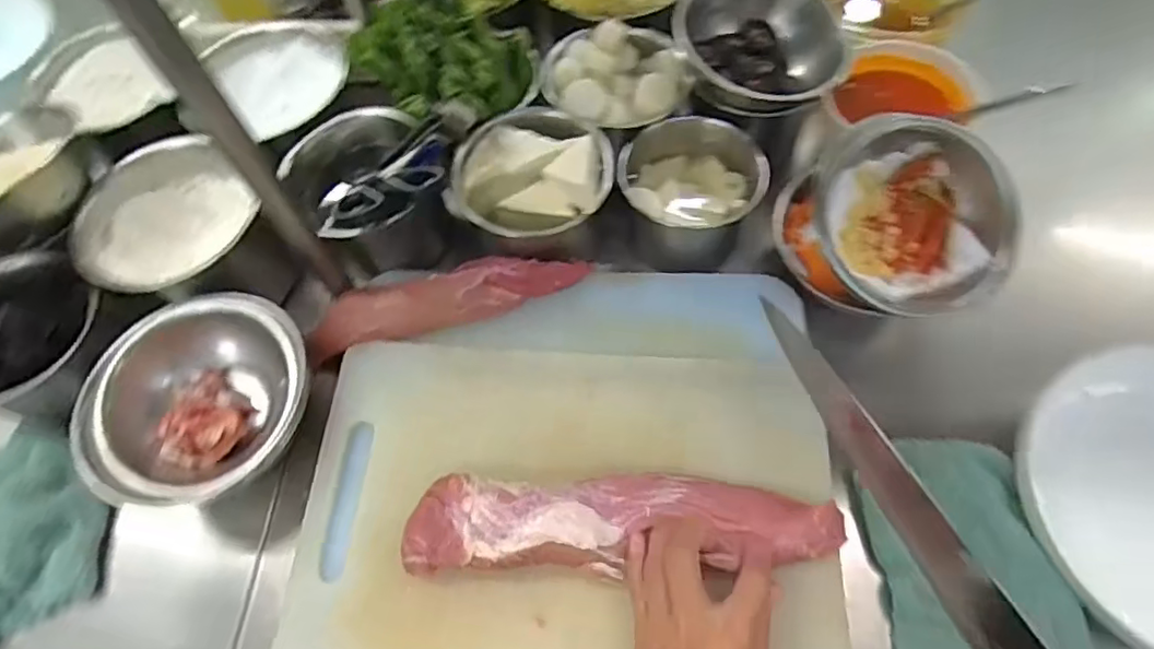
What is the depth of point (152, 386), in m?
0.477
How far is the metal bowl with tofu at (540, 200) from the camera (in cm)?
55.6
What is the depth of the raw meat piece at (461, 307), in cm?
54.3
